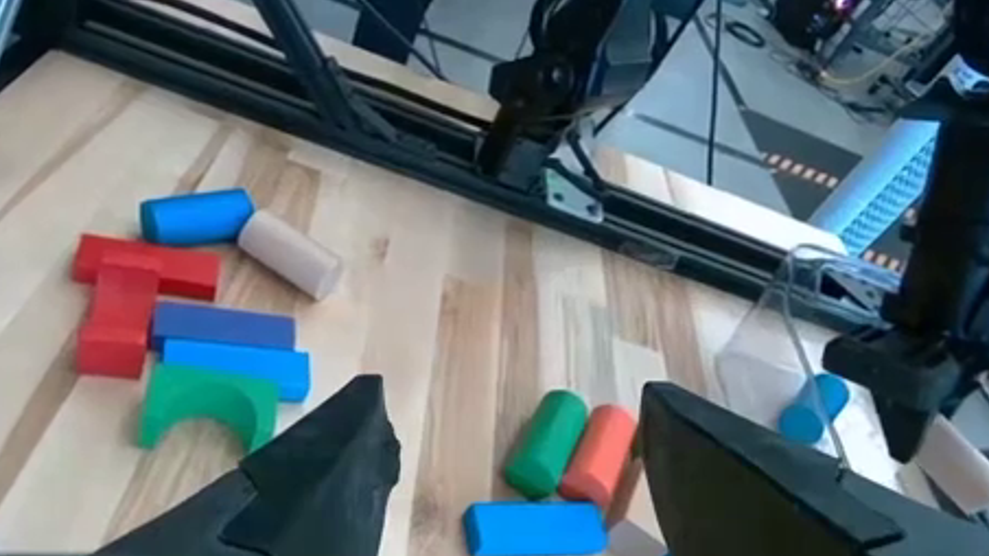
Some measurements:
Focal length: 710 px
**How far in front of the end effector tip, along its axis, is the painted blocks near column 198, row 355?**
22.8 centimetres.

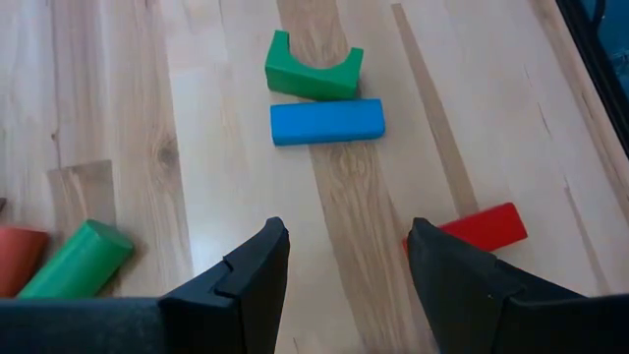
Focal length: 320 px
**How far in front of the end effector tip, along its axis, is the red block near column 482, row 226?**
8.2 centimetres.

